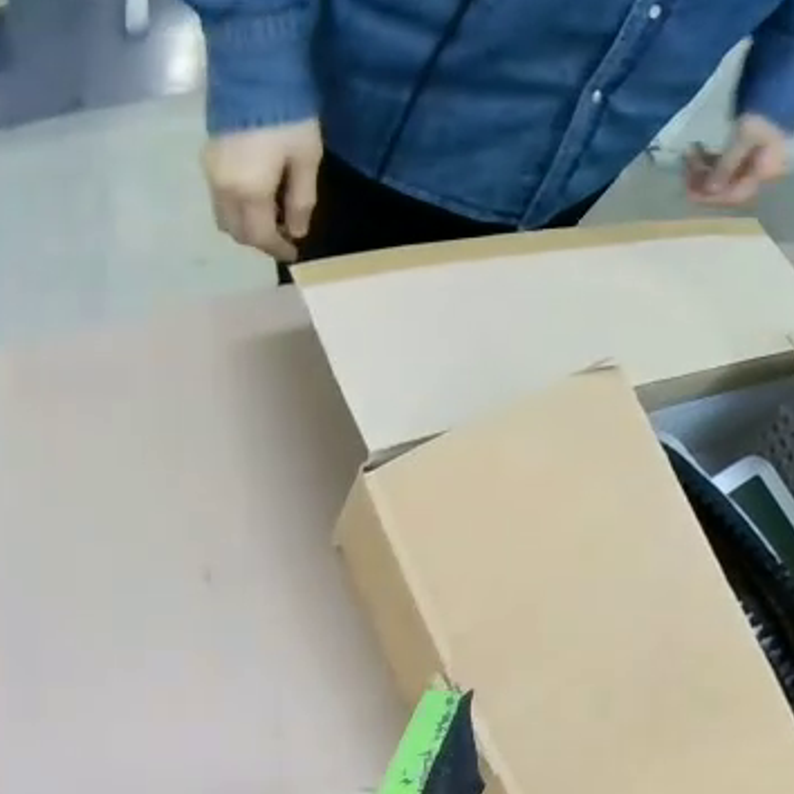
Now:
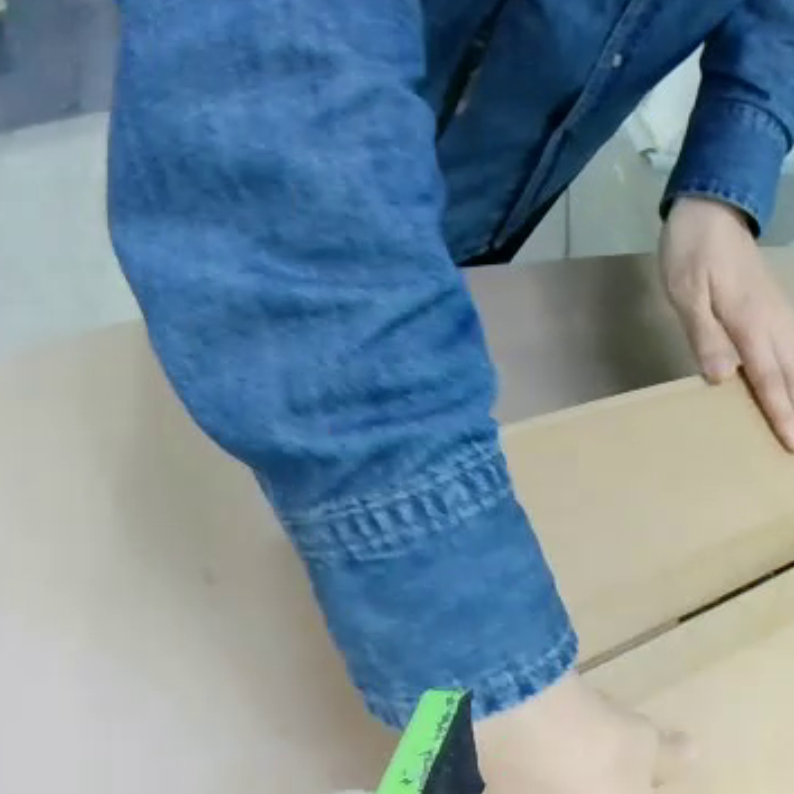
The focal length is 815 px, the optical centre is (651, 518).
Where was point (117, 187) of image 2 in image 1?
moved
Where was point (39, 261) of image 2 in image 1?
[41, 256]
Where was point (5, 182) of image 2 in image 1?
[8, 177]
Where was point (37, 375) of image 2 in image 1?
[37, 370]
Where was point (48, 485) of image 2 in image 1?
[48, 481]
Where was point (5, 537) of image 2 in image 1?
[4, 533]
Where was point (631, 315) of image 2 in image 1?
hidden
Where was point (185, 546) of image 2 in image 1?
[186, 542]
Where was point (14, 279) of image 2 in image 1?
[16, 274]
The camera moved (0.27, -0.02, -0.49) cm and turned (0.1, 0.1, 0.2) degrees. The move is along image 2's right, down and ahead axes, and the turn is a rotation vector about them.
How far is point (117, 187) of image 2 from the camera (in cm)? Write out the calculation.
Same point in image 1: it moved, so can't triangulate
Estimated depth ≈ 22.7 cm
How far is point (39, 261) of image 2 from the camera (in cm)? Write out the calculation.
Same point in image 1: (41, 256)
Lens distortion: too large to triangulate
Estimated depth ≈ 113.0 cm
